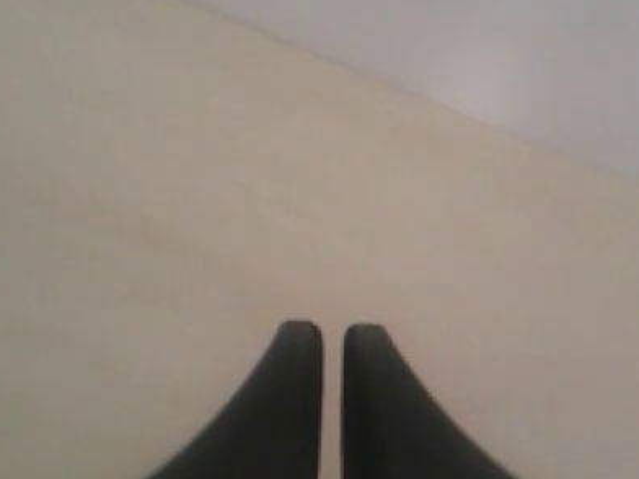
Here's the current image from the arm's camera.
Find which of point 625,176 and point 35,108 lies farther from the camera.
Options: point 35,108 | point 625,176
point 625,176
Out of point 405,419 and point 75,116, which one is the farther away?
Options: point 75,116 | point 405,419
point 75,116
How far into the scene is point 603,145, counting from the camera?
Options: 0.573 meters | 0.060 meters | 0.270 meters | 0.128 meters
0.573 meters
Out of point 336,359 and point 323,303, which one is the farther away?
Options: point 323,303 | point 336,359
point 323,303
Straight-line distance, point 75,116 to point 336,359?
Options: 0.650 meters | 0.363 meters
0.363 meters
